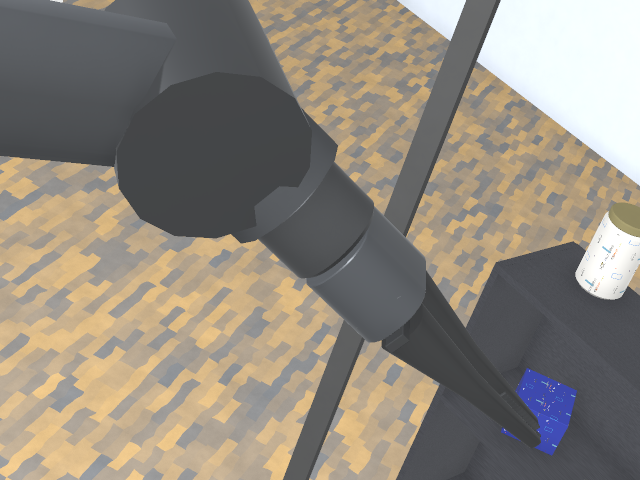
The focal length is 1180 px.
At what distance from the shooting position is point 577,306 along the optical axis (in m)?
1.906

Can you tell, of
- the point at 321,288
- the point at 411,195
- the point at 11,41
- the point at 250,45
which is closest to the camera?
the point at 11,41

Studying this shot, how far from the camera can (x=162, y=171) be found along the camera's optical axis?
583mm

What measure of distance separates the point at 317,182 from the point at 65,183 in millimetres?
2291

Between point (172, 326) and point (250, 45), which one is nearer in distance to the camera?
point (250, 45)

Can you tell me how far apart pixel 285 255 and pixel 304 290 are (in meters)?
2.109

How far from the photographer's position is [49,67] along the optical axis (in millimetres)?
529

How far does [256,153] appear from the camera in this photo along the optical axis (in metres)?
0.591

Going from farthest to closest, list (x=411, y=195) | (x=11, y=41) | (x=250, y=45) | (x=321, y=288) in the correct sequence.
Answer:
(x=411, y=195) → (x=321, y=288) → (x=250, y=45) → (x=11, y=41)

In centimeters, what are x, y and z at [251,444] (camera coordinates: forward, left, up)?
(229.4, 13.3, -39.8)

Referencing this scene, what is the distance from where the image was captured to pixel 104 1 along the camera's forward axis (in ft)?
12.028

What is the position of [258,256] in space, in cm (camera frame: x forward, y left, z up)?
(280.5, 14.6, -3.9)

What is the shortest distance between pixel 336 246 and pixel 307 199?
0.101 ft

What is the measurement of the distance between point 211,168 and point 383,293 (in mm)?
120

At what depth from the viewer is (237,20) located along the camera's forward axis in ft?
1.999

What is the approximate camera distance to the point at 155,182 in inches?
23.07

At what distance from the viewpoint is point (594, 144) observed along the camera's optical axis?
12.430ft

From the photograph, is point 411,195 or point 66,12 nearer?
point 66,12

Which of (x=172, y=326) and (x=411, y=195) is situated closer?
(x=411, y=195)

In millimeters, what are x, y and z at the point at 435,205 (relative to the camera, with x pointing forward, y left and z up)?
(3232, -317, 95)

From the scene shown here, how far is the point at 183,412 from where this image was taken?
2312 mm

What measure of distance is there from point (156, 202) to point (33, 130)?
0.080 meters

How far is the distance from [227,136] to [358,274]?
0.357 feet
